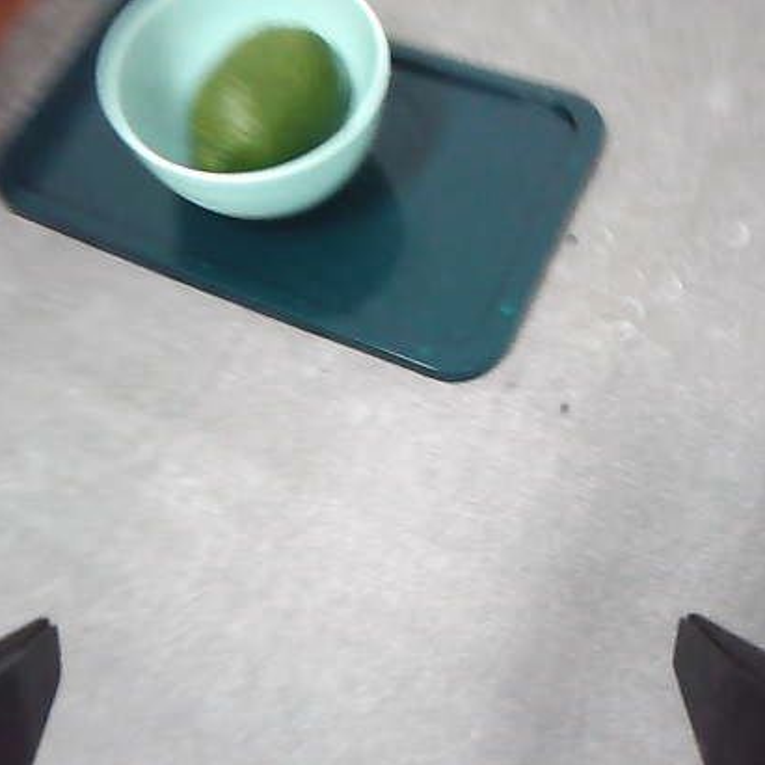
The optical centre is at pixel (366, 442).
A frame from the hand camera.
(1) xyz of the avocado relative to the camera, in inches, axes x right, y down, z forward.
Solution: [-1.6, -5.7, 13.8]
